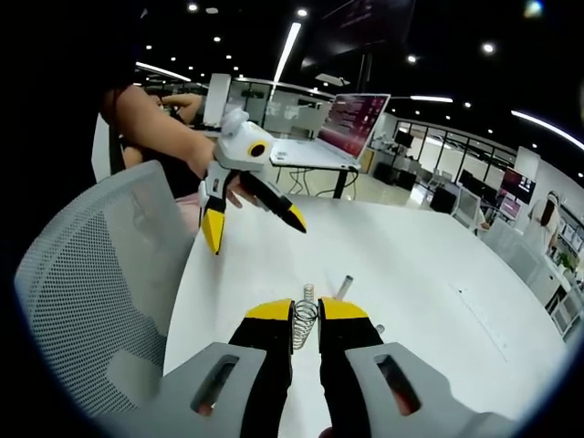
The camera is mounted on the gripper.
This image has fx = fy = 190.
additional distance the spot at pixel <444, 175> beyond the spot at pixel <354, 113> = 387cm.
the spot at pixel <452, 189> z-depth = 376cm.
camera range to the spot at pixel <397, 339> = 22cm.
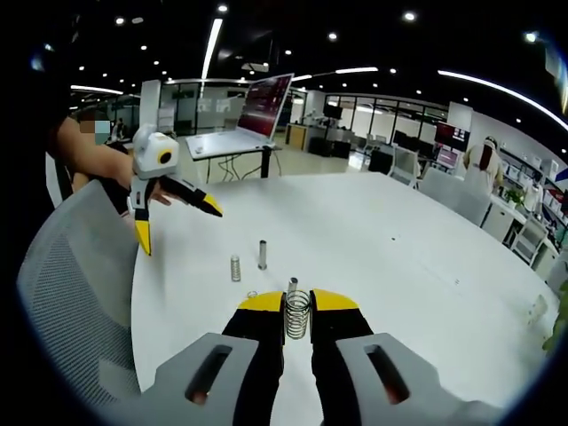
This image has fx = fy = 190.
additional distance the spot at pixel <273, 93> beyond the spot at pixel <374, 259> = 17cm.
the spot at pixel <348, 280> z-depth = 31cm.
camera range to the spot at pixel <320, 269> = 33cm.
